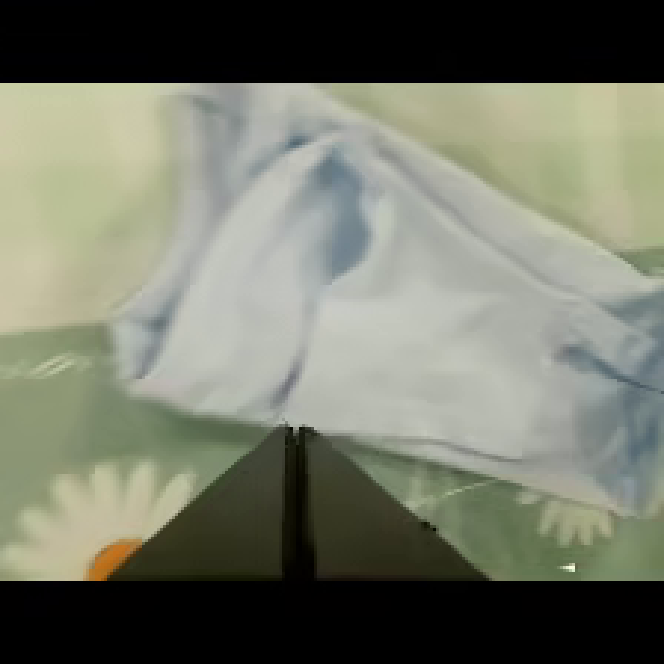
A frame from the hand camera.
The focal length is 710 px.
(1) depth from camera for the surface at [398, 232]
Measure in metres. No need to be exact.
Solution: 0.42 metres
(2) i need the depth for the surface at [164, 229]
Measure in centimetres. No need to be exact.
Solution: 36 centimetres
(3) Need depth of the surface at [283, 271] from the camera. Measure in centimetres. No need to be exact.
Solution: 39 centimetres
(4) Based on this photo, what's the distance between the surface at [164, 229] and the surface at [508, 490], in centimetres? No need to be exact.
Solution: 27 centimetres
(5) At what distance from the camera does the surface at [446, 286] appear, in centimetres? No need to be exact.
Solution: 44 centimetres
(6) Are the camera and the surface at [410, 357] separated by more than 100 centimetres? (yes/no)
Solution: no
